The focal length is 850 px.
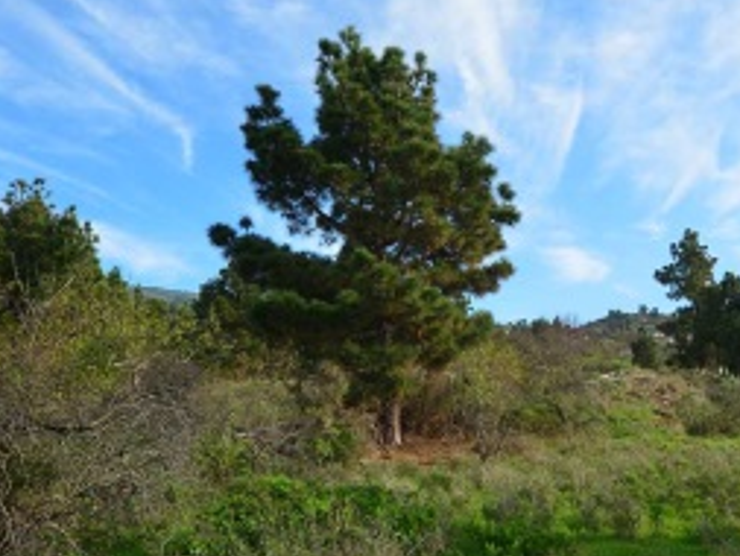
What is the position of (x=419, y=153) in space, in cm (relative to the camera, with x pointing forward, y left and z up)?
(2072, -127, 286)

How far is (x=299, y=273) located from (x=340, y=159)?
298 centimetres

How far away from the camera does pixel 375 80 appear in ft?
74.6

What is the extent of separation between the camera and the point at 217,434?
41.4 feet

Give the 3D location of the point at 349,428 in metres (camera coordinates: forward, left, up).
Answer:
(17.10, 0.36, -2.99)

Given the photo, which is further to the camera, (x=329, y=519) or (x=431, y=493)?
(x=431, y=493)

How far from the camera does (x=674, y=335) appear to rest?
44684 mm

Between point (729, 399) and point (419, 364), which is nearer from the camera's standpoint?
point (419, 364)

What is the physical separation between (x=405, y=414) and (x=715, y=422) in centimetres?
1005

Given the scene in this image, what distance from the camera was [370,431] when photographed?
835 inches

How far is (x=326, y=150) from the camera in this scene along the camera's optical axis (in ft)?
71.3

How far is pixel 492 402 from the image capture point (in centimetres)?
2294

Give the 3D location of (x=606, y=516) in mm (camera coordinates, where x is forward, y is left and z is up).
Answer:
(11161, -3235, -3298)

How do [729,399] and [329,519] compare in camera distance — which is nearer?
[329,519]

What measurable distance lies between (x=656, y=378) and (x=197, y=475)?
2701 centimetres

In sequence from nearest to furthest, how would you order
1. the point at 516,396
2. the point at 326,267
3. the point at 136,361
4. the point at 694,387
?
the point at 136,361 → the point at 326,267 → the point at 516,396 → the point at 694,387

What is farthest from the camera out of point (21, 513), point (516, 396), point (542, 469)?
point (516, 396)

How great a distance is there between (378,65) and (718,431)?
14.8m

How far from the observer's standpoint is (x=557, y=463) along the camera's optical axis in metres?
16.8

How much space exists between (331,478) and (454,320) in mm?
8461

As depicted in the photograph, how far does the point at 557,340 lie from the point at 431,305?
1512cm

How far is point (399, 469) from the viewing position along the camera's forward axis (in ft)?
55.3

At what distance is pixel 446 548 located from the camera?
9.58 meters
